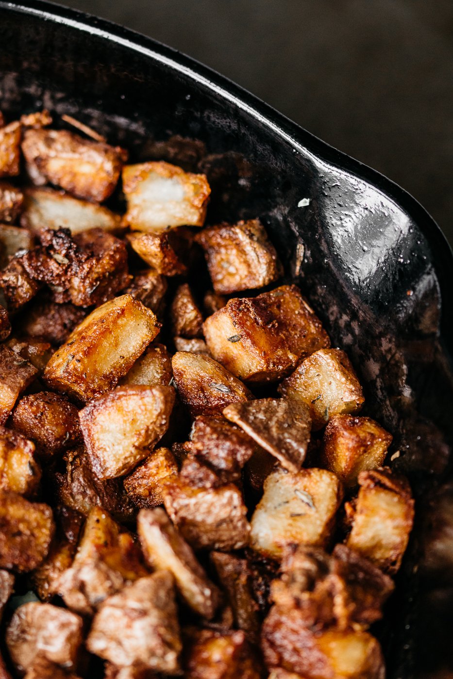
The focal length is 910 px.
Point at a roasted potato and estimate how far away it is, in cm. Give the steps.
Position in the image: (101, 349)
Edge pixels: (55, 390), (146, 308)
Span in the image = sqrt((146 - 55)^2 + (390 - 308)^2) = 122 px
Actual span ≈ 2.8 cm
Distance = focal length * actual span / span in the image = 910 * 2.8 / 122 = 20.9 cm
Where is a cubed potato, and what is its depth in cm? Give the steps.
Position in the image: (264, 334)
Edge pixels: (207, 346), (319, 322)
Span in the image = sqrt((319 - 207)^2 + (346 - 322)^2) = 115 px
Actual span ≈ 2.7 cm
Distance = focal length * actual span / span in the image = 910 * 2.7 / 115 = 21.4 cm
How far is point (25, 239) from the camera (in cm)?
23.2
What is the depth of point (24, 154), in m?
0.242
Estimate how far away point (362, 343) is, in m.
0.214
